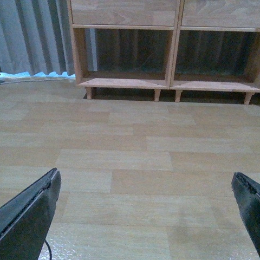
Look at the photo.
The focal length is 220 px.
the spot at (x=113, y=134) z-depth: 107.8 cm
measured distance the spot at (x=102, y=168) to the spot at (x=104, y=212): 21.0 cm
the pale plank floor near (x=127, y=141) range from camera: 103.4 cm
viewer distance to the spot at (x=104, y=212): 69.1 cm
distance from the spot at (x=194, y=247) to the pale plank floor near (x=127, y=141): 55.0 cm
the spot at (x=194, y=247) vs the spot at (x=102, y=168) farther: The spot at (x=102, y=168)
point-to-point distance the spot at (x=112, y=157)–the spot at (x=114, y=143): 10.2 cm
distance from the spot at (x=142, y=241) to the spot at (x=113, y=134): 56.5 cm
